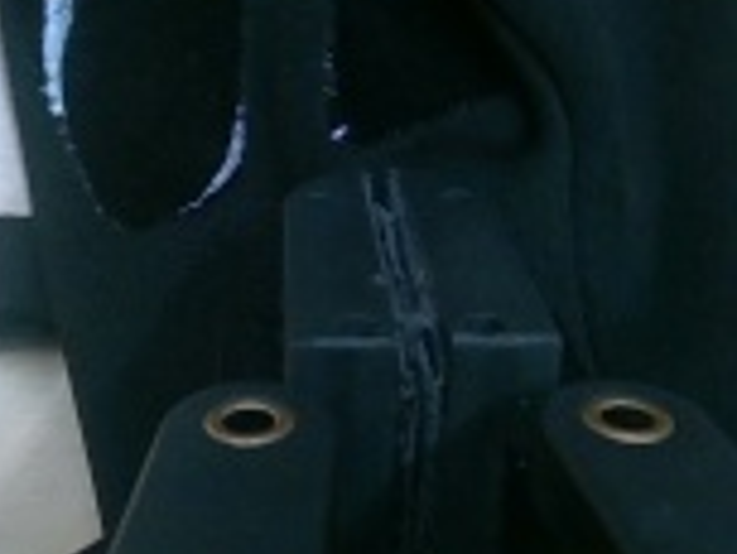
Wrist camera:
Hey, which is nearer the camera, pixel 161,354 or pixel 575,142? Pixel 161,354 is closest.
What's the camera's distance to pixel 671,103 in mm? Close to 126 mm.
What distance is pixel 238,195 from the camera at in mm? Maybe 106 mm.
